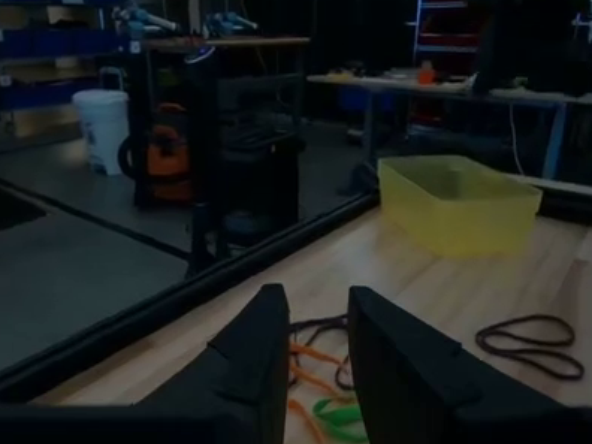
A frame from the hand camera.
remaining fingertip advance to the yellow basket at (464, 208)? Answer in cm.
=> Approximately 39.3 cm
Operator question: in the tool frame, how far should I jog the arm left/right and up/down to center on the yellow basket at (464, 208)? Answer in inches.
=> Right: 7.2 in and down: 4.0 in
